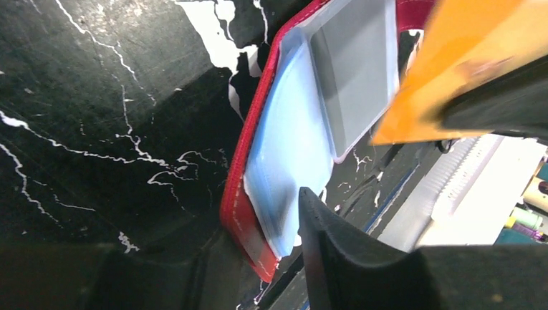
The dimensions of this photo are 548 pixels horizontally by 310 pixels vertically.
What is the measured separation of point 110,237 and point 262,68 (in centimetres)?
8.6

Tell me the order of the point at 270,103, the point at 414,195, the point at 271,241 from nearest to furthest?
1. the point at 270,103
2. the point at 271,241
3. the point at 414,195

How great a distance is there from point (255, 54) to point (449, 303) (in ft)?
0.36

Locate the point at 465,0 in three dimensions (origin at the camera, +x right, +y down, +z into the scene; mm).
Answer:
(47, -38, 74)

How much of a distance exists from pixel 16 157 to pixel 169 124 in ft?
0.14

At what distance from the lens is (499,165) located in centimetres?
66.0

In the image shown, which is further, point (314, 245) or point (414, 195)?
point (414, 195)

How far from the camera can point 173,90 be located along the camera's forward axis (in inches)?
4.06

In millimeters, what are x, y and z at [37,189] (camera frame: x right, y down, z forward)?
(-66, 10, 86)

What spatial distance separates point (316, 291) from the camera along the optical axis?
99 mm

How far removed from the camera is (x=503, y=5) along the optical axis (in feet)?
0.25

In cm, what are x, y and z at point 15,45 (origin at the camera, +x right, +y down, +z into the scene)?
(-5.9, -2.5, 7.0)

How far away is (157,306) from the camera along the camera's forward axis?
0.05m

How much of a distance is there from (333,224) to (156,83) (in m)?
0.07

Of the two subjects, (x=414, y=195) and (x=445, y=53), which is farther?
(x=414, y=195)

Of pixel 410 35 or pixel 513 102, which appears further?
pixel 410 35

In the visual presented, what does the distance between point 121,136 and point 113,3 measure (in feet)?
0.12

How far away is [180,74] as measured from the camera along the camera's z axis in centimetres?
10.2

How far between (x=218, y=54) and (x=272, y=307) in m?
0.22

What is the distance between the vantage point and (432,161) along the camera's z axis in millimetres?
430

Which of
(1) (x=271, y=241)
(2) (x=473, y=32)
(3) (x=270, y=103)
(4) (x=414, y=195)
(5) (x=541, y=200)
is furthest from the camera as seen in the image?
(5) (x=541, y=200)

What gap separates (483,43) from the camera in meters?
0.09

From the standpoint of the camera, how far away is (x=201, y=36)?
0.10 metres
